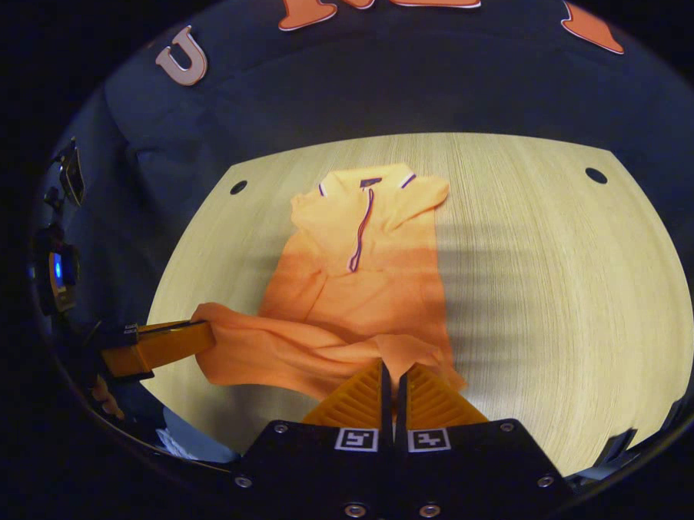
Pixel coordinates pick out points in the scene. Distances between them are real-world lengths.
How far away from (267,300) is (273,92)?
50.5cm

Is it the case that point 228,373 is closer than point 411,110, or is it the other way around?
point 228,373

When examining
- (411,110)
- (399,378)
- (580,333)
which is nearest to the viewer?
(399,378)

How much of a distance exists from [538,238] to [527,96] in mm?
364

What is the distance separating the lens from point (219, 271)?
17.14 inches

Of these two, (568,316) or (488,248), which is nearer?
(568,316)

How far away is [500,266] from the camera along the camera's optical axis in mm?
273

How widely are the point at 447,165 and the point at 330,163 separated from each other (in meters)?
0.260

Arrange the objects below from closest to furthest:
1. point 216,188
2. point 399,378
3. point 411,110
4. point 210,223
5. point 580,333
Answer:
point 399,378
point 580,333
point 411,110
point 210,223
point 216,188

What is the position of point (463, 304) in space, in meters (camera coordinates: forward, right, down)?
(0.265, 0.136, 0.061)

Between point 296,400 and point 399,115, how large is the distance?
0.625m

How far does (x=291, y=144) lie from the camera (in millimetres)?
602

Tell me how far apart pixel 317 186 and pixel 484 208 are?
325mm

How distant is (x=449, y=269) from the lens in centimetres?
29.6

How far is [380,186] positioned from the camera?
0.412 meters

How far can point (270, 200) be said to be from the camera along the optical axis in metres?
0.508

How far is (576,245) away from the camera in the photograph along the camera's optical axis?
0.792ft

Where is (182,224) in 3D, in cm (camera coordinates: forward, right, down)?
(80.8, -65.8, -15.3)

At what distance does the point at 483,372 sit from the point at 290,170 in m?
0.591

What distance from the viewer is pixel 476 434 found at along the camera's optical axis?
5.6 cm

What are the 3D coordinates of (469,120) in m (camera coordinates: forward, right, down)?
(0.420, 0.256, -0.359)

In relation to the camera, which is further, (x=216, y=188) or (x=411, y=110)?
(x=216, y=188)

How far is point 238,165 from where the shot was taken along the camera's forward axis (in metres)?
0.691
